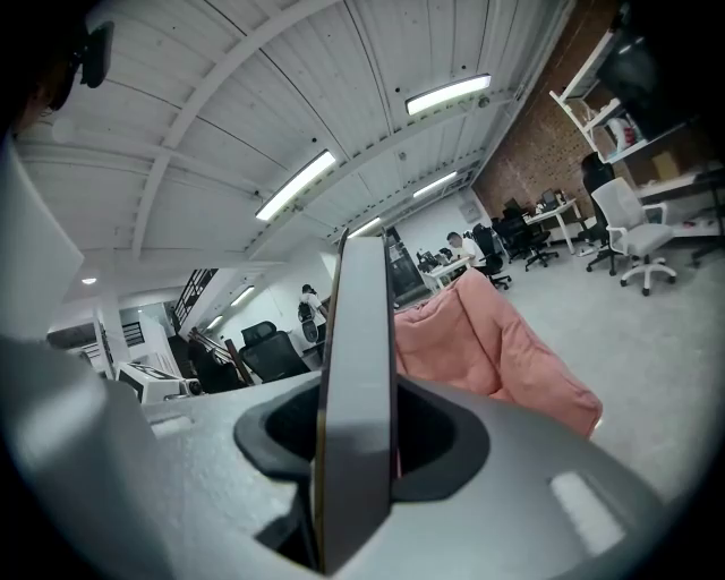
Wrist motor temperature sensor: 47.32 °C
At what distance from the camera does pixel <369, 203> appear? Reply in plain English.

From the viewpoint of this photo, pixel <369, 203> is 13.1 feet away.

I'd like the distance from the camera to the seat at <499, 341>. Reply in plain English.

The photo places the seat at <499, 341> at a depth of 1.7 feet.

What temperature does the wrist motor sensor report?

47.32 °C

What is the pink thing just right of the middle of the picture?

It is a soft, padded pink seat.

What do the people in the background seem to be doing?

Working in an office

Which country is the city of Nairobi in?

Kenya

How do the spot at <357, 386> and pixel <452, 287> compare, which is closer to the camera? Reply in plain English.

Measured from the camera, the closer of the spot at <357, 386> and pixel <452, 287> is the spot at <357, 386>.

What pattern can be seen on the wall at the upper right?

The wall has a reddish-brown brick pattern.

